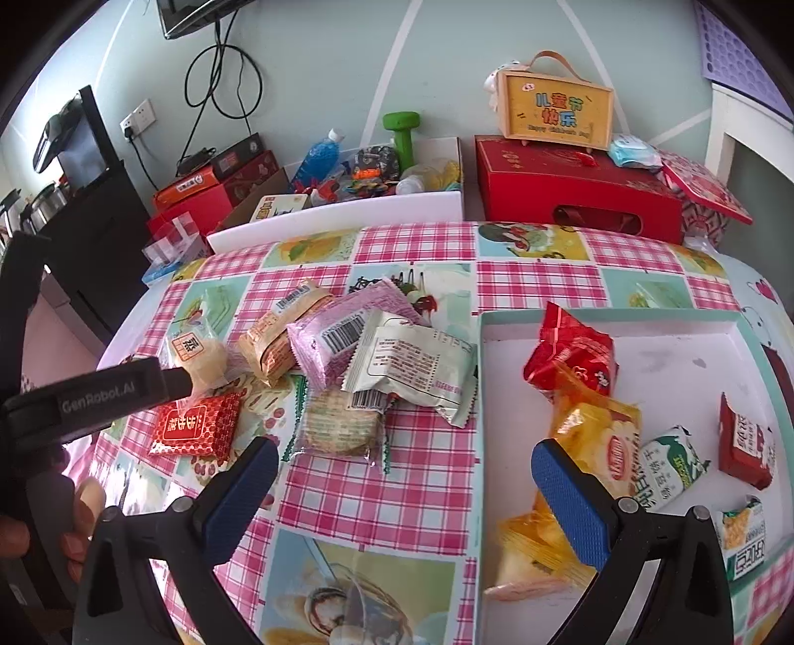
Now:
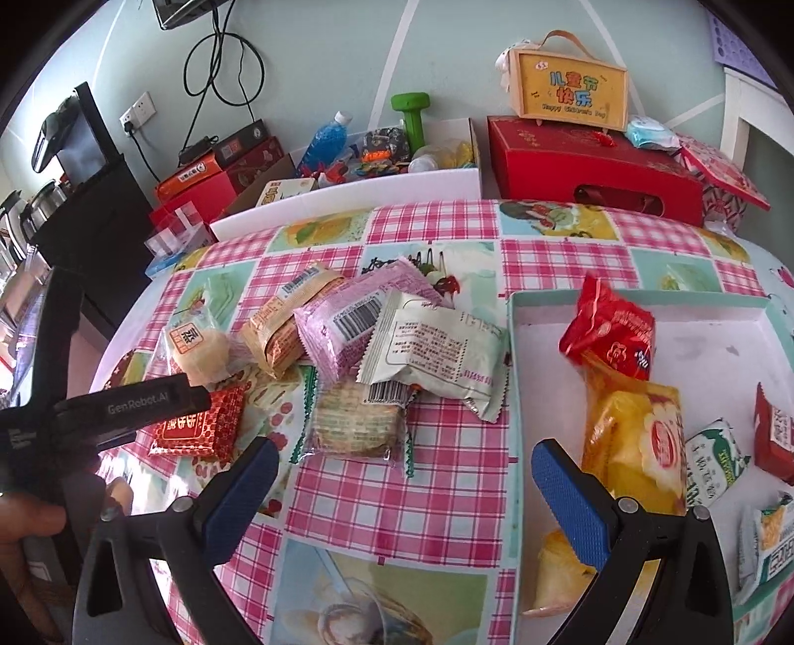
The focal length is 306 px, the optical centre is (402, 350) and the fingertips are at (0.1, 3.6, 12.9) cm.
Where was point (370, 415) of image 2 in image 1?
[353, 419]
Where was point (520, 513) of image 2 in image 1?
[481, 507]
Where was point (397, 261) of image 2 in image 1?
[381, 281]
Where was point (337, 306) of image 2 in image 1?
[326, 323]
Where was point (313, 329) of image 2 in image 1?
[304, 343]
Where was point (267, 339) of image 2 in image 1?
[262, 350]
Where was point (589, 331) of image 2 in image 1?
[551, 357]
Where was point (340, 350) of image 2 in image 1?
[328, 362]
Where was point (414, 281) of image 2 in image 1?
[394, 300]
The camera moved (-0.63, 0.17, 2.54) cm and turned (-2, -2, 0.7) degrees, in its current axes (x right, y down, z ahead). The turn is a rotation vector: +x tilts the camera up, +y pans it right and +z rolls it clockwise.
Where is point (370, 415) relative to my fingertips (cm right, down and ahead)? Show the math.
Same point in image 1: (353, 419)
Lens distortion: small
Corrected for the turn = (353, 419) rotated by (2, 2, -0.7) degrees = (365, 408)
Shift in y = 408 - 415 = -7 px, too small to triangulate
Depth ≈ 16.8 cm
Right of the camera = (x - centre x) · depth / focal length = (370 - 402) · 16.8 / 306 = -1.8 cm
Down from the camera = (y - centre y) · depth / focal length = (415 - 350) · 16.8 / 306 = 3.6 cm
From the fingertips = (right, down, depth) - fingertips = (-1.8, 3.6, 16.8) - (0.1, 3.6, 12.9) = (-1.9, 0.0, 3.9) cm
Would the fingertips close on that exact spot? no
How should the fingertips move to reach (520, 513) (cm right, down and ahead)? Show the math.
Same point in image 1: (481, 507)
Lens distortion: too large to triangulate
Depth ≈ 11.5 cm
Right of the camera ≈ 5.3 cm
Down from the camera ≈ 7.3 cm
From the fingertips = (right, down, depth) - fingertips = (5.3, 7.3, 11.5) - (0.1, 3.6, 12.9) = (5.2, 3.7, -1.4) cm
Would the fingertips close on that exact spot? no
